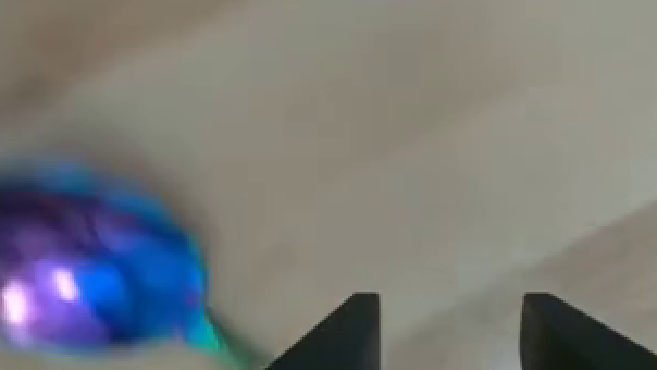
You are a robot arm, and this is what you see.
The distance between the camera and the spoon at (107, 299) comes out to 148 mm.
The point at (431, 355) sits 183 mm from the camera.
In camera coordinates, the point at (168, 318) has a depth of 157 mm.
